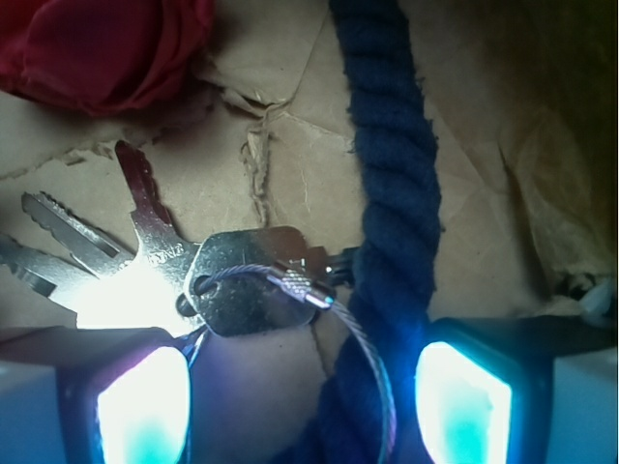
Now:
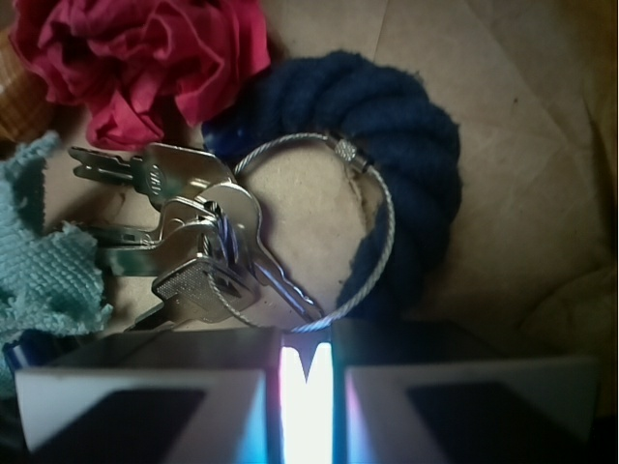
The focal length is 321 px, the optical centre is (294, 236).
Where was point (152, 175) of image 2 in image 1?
moved
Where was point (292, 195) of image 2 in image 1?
[195, 209]
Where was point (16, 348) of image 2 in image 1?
out of view
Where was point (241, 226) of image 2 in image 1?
moved
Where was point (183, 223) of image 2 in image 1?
moved
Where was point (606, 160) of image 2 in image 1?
[522, 207]
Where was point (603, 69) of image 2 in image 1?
[521, 117]
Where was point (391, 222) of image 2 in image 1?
moved
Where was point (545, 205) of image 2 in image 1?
[461, 245]
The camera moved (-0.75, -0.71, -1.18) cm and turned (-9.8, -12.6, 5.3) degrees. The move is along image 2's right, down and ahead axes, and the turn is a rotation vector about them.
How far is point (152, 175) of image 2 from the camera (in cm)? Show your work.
In image 1: it moved, so can't triangulate
Depth ≈ 9.1 cm
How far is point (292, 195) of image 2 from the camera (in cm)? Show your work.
In image 1: (195, 209)
Lens distortion: small
Without the rotation = (195, 209) rotated by (9.8, 12.6, -5.3) degrees = (262, 161)
Disparity in y = 161 - 195 = -34 px
Pixels from centre = 161 - 236 = -75 px
Depth = (focal length * move down - pixels from centre * move ahead) / disparity = (321 * (-0.71) - (-75) * (-1.18)) / (-34) = (-227.91 - 88.5) / (-34) = -316.41 / (-34) = 9.3 cm
